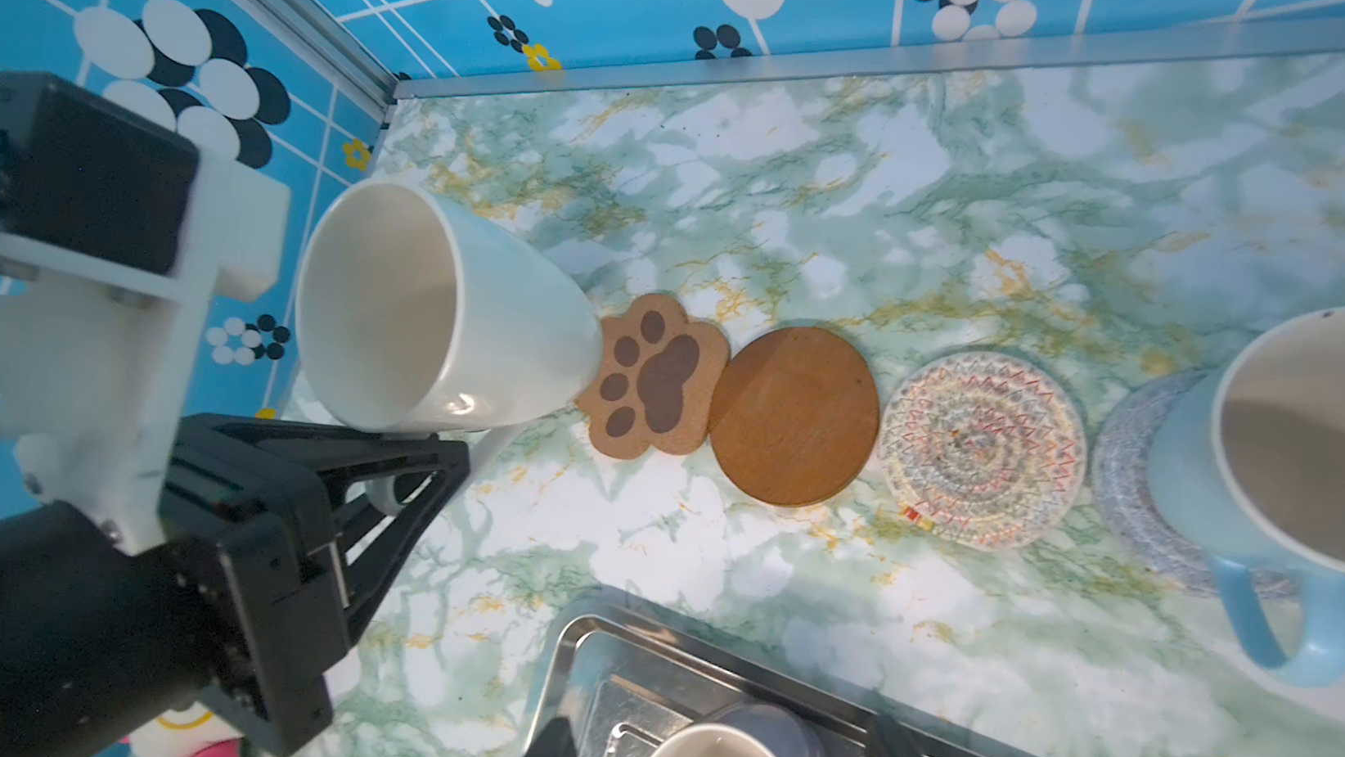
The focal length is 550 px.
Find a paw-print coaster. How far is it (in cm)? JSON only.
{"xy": [644, 403], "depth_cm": 39.3}
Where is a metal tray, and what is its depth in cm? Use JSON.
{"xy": [633, 679], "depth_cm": 35.3}
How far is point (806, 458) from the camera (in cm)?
34.0
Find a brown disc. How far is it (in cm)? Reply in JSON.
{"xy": [797, 407], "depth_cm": 34.9}
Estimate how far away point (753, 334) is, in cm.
38.2
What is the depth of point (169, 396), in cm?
12.6
